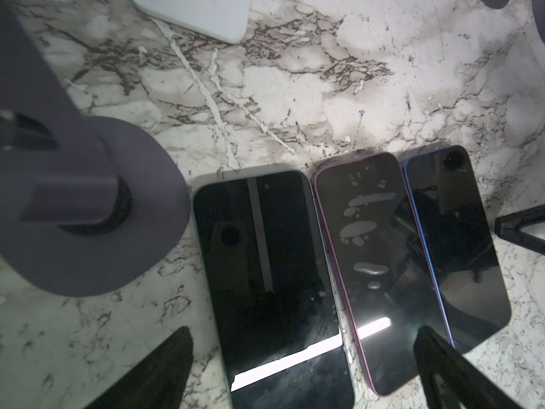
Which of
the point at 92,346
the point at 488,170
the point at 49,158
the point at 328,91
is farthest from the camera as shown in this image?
the point at 488,170

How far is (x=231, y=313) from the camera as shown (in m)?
0.127

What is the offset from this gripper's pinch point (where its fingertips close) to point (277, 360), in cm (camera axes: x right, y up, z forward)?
(-0.9, -2.9, 3.6)

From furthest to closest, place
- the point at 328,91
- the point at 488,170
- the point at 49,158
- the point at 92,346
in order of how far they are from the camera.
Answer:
the point at 488,170 → the point at 328,91 → the point at 92,346 → the point at 49,158

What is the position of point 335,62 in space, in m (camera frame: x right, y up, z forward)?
(0.050, 0.102, 0.174)

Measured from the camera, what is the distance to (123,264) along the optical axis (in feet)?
0.425

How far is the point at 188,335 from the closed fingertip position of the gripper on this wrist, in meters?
0.045

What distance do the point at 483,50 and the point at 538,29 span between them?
11.5 cm

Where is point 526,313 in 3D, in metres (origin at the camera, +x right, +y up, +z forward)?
(0.234, -0.093, 0.177)

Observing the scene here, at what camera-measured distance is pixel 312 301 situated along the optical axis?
0.135m

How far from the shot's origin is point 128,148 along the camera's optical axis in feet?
0.454

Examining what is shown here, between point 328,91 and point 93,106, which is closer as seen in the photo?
point 93,106

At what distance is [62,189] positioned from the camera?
80 millimetres

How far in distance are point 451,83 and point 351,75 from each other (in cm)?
10.8

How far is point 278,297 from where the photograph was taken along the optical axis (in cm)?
13.2

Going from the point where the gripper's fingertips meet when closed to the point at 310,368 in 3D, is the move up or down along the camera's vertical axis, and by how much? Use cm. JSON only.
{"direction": "down", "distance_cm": 3.7}

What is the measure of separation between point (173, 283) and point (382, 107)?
188mm

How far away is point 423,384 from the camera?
0.078 meters

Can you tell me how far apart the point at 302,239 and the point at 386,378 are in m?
0.102

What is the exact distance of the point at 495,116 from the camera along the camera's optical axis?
0.665 feet

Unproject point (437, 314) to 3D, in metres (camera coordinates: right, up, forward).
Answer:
(0.121, -0.075, 0.151)

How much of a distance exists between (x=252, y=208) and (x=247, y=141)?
0.142 ft

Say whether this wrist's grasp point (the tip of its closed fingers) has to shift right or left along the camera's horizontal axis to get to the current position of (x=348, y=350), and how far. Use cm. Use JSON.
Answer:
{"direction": "right", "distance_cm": 3.8}

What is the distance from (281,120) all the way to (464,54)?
207 millimetres

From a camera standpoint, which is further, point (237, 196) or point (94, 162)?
point (237, 196)

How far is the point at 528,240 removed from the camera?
0.519ft
